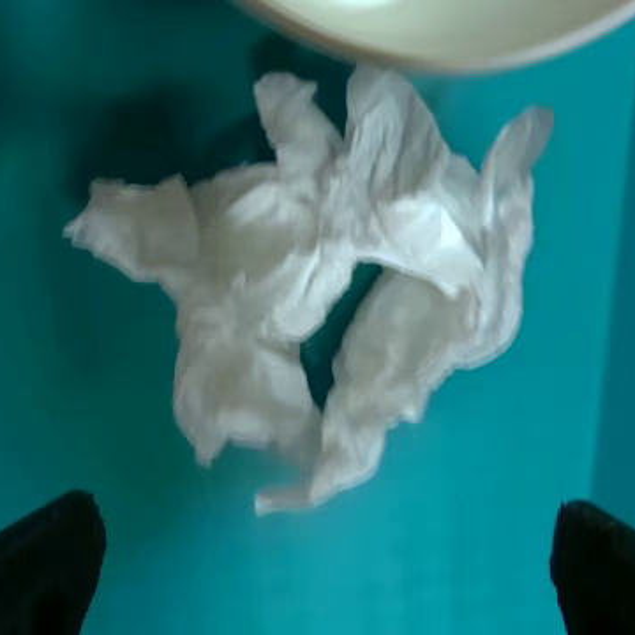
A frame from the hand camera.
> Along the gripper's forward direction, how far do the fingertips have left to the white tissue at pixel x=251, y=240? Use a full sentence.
Along where the gripper points, the separation between its tips and the white tissue at pixel x=251, y=240 is 2.0 inches.
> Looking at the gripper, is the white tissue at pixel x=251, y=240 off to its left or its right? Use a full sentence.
To line up with the white tissue at pixel x=251, y=240, the gripper must shift left.
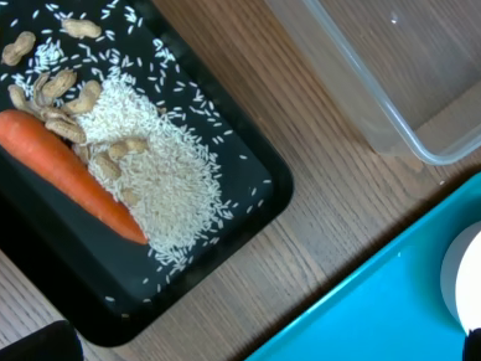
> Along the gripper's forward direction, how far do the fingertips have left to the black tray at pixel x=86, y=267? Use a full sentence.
Along where the gripper points, the separation between its tips and the black tray at pixel x=86, y=267 is 7.3 inches.
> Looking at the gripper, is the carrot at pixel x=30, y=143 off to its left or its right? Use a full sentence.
To line up with the carrot at pixel x=30, y=143, the gripper must shift left.
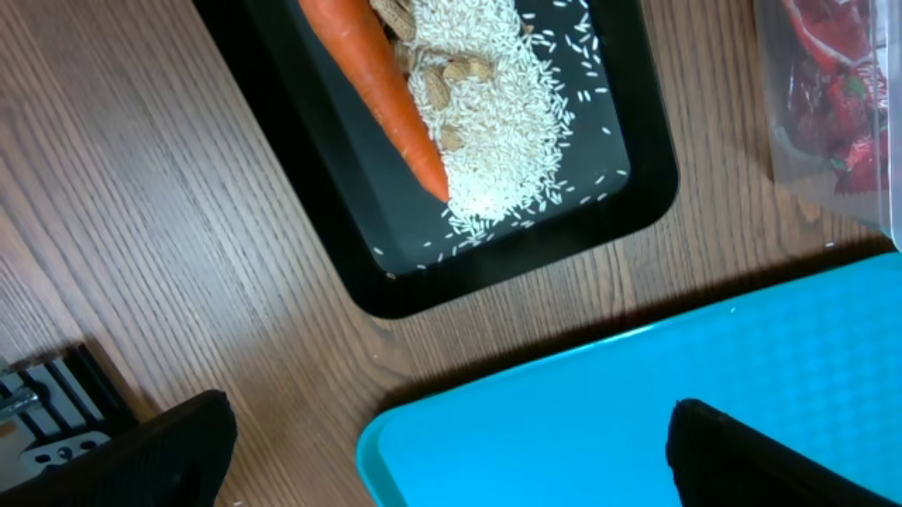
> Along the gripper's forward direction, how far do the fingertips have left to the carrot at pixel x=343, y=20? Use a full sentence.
Along where the gripper points, the separation between its tips and the carrot at pixel x=343, y=20 is 6.8 inches.
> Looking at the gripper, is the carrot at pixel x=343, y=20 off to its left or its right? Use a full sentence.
To line up with the carrot at pixel x=343, y=20, the gripper must shift left.
